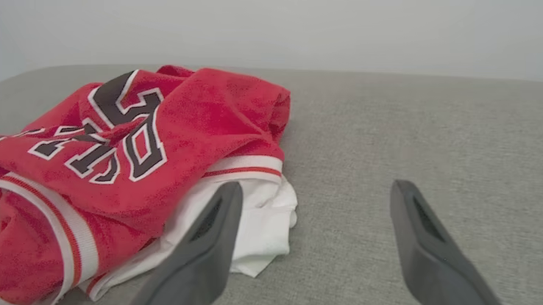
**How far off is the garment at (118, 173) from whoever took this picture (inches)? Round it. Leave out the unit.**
9

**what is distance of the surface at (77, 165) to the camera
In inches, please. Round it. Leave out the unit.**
9

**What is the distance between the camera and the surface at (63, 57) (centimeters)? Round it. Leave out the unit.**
82

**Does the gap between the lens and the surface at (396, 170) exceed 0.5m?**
No.

